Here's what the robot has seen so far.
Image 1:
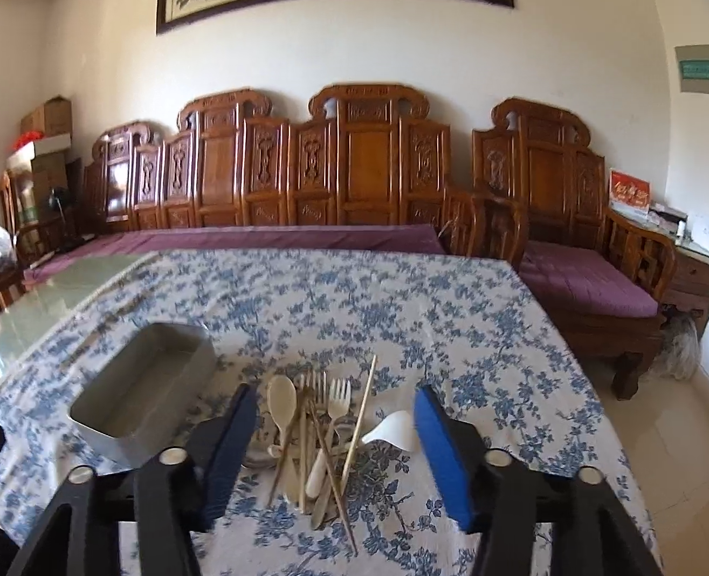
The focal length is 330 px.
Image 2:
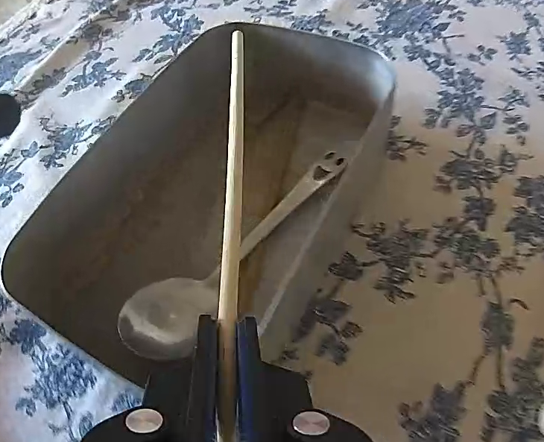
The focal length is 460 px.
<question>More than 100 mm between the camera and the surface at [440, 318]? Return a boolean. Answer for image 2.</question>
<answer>true</answer>
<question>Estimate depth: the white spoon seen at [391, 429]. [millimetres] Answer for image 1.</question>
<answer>about 307 mm</answer>
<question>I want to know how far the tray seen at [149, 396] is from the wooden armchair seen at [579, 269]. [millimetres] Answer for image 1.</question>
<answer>about 1292 mm</answer>
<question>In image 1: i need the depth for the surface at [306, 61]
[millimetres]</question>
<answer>about 1278 mm</answer>
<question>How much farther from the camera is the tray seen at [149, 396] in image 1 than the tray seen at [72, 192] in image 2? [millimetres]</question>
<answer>148 mm</answer>
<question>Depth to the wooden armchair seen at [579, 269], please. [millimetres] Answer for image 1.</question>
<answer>about 1011 mm</answer>
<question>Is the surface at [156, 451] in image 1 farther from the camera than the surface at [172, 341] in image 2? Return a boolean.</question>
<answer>true</answer>
